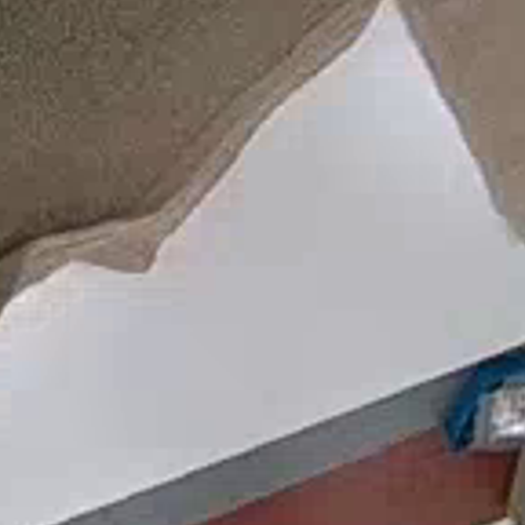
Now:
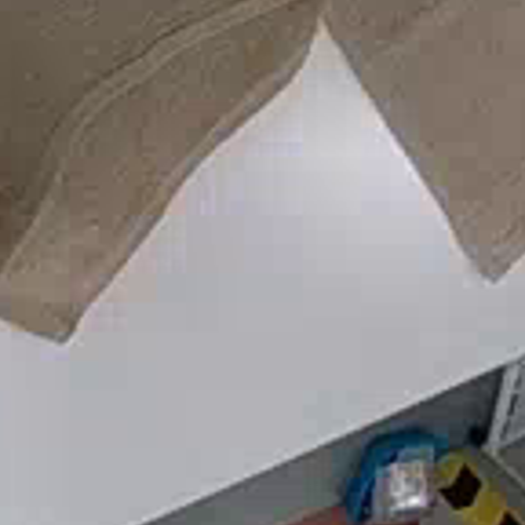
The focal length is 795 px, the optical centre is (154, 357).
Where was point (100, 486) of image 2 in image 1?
[241, 404]
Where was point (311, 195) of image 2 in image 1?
[453, 148]
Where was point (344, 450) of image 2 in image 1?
[445, 380]
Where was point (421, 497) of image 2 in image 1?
out of view
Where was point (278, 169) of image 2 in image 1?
[424, 126]
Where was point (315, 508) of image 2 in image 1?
[416, 430]
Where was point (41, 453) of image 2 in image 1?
[194, 374]
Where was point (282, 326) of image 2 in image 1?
[415, 266]
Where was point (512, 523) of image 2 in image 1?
out of view
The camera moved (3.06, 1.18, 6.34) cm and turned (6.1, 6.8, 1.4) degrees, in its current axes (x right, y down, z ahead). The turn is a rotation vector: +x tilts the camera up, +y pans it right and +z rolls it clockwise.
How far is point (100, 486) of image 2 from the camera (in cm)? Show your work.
Same point in image 1: (241, 404)
Lens distortion: small
Corrected for the turn = (241, 404) rotated by (-6.1, -6.8, -1.4) degrees = (149, 488)
Shift in x = 149 - 100 = 49 px
Pixels from centre = 149 - 154 = -5 px
Depth = (focal length · move right - pixels from centre · move ahead) / shift = (795 · 3.06 - (-5) · 6.34) / 49 = (2432.7 - (-31.7)) / 49 = 2464.4 / 49 = 50.3 cm
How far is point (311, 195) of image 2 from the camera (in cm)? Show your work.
Same point in image 1: (453, 148)
Lens distortion: small
Corrected for the turn = (453, 148) rotated by (-6.1, -6.8, -1.4) degrees = (340, 236)
Shift in y = 236 - 195 = 41 px
Pixels from centre = 236 - 357 = -121 px
Depth = (focal length · move down - pixels from centre · move ahead) / shift = (795 · 1.18 - (-121) · 6.34) / 41 = (938.1 - (-767.14)) / 41 = 1705.24 / 41 = 41.6 cm
